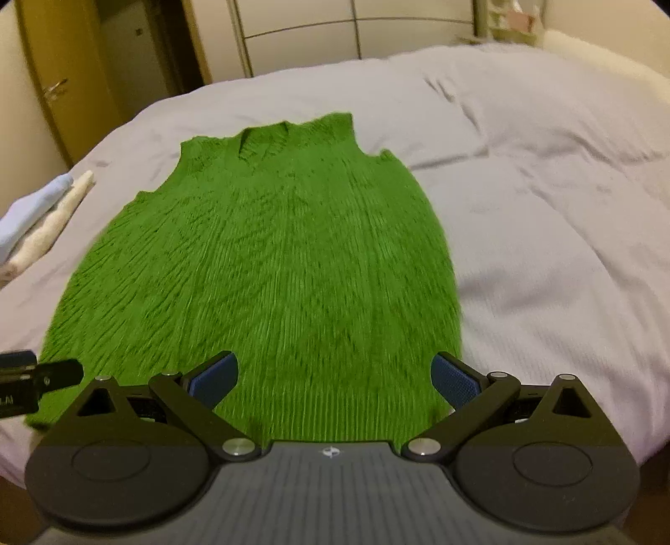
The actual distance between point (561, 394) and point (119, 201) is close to 62.4cm.
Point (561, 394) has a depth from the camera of 6.9cm.
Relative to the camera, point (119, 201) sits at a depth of 45.3cm.
